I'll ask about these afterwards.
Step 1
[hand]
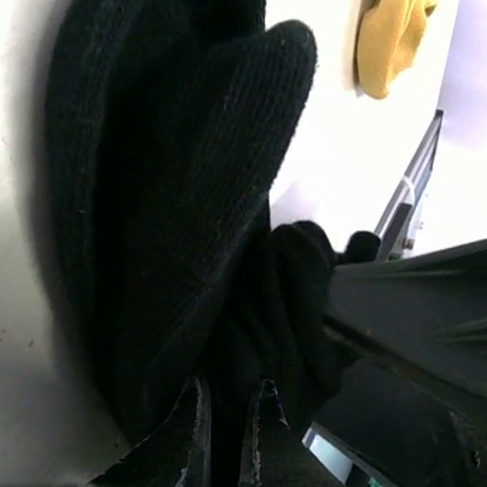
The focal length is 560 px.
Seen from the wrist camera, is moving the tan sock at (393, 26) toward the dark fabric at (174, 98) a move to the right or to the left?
left
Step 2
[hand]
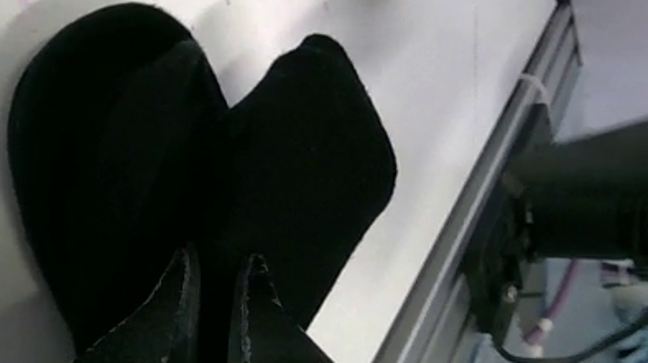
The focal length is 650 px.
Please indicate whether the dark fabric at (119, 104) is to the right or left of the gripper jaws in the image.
left
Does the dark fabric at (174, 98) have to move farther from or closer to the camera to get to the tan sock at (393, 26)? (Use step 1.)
farther
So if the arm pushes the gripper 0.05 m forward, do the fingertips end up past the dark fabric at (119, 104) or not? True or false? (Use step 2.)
true
